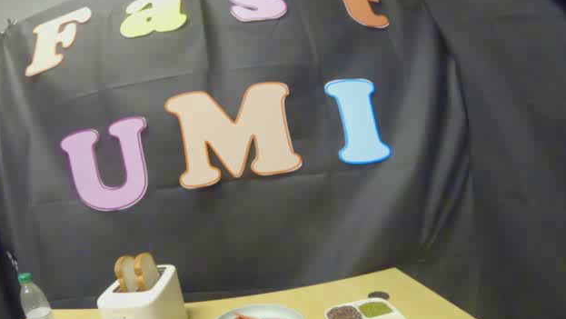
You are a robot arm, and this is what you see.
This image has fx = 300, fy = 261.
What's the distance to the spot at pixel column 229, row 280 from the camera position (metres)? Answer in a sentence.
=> The spot at pixel column 229, row 280 has a depth from the camera of 0.782 m.
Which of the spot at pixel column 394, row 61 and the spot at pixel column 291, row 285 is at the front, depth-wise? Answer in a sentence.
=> Checking the spot at pixel column 394, row 61 against the spot at pixel column 291, row 285, the one with less depth is the spot at pixel column 291, row 285.
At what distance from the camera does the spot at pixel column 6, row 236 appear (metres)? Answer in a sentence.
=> Measured from the camera, the spot at pixel column 6, row 236 is 0.634 m away.
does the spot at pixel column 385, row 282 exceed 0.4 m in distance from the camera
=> yes
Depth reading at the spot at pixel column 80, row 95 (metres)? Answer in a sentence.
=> In this image, the depth of the spot at pixel column 80, row 95 is roughly 0.775 m.
